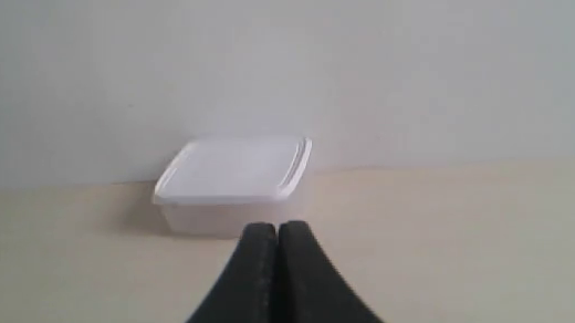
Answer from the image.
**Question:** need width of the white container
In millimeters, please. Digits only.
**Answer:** 187

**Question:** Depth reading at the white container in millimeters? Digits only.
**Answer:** 651

